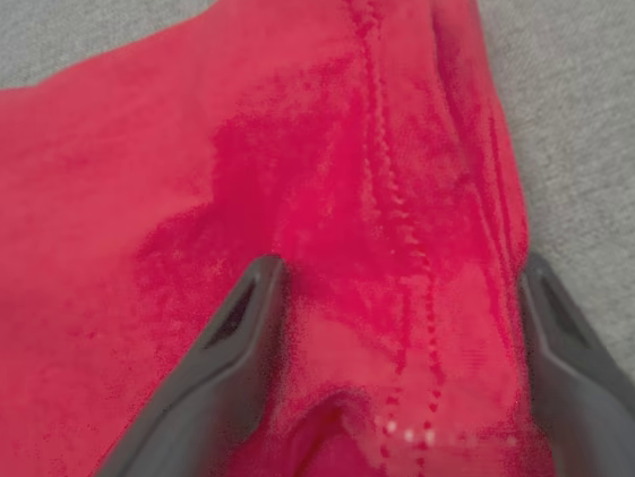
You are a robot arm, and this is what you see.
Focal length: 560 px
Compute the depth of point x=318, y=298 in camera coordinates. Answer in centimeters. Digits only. 9.8
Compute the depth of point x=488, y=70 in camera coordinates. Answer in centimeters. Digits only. 10.1
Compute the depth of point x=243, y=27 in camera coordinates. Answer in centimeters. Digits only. 11.4
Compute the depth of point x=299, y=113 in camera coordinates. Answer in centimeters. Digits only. 10.4
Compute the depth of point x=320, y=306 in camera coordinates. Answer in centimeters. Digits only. 9.7
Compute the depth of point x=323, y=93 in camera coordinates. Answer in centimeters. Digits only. 10.4
